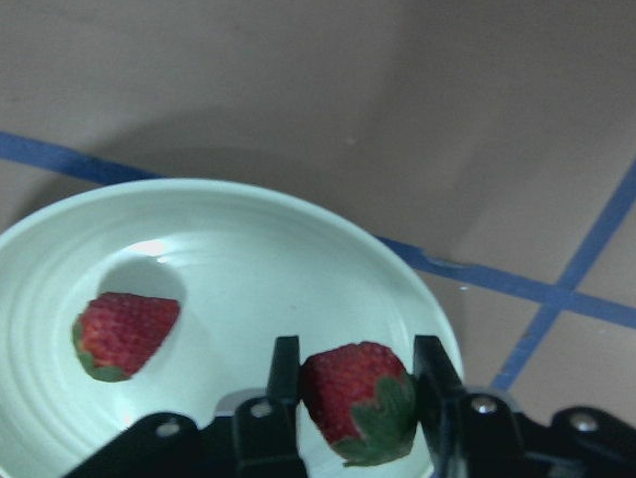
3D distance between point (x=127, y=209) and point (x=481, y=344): 15.5 cm
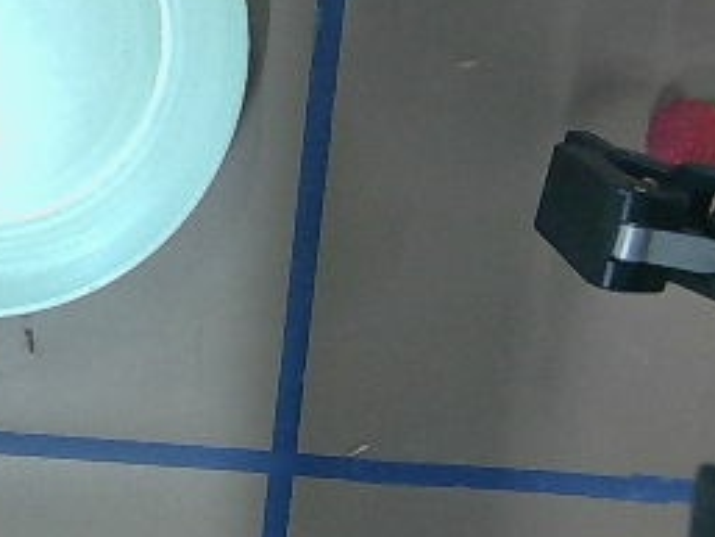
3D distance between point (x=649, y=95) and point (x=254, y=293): 16.1 cm
